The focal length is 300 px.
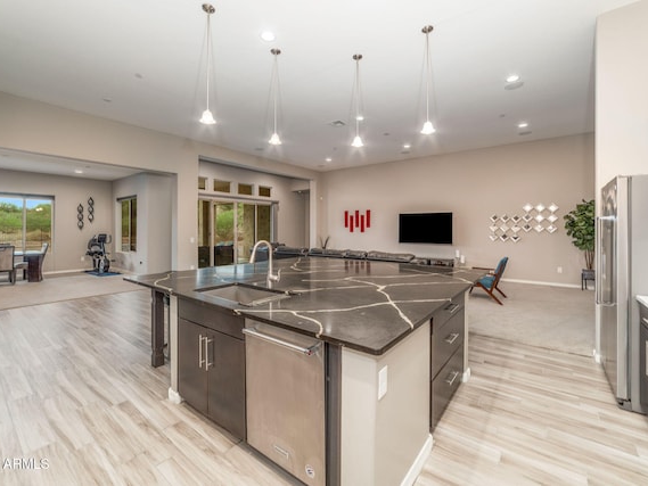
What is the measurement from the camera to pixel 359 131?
20.3 ft

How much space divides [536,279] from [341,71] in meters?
6.33

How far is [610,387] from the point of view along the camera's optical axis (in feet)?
7.83

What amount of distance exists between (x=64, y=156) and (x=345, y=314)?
587 cm

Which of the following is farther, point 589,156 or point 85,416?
point 589,156

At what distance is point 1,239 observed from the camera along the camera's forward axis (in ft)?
27.6

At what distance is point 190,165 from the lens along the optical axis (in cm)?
679

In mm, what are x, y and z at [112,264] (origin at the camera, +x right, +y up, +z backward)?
(-6616, -678, -9693)

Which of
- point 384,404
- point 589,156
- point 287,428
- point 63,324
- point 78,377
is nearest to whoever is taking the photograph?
point 384,404

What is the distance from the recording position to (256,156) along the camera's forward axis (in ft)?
27.1

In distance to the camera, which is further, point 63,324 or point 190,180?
point 190,180

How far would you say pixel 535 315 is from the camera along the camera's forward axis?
4423 mm

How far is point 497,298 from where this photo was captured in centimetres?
525

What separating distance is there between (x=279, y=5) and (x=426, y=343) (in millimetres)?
3078

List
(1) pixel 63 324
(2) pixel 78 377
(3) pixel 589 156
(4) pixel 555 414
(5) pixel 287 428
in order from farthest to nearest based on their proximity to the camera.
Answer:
(3) pixel 589 156 > (1) pixel 63 324 > (2) pixel 78 377 > (4) pixel 555 414 > (5) pixel 287 428

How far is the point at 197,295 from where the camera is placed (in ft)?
6.32

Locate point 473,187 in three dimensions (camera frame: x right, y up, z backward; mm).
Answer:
(3816, 1423, -7645)

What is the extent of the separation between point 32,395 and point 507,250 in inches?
327

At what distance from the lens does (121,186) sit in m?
9.28

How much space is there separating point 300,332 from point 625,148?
3.32 meters

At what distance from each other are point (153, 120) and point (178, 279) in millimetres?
4431

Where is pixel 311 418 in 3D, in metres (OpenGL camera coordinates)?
(-0.06, -0.82, -1.42)

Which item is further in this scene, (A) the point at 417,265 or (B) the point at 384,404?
(A) the point at 417,265
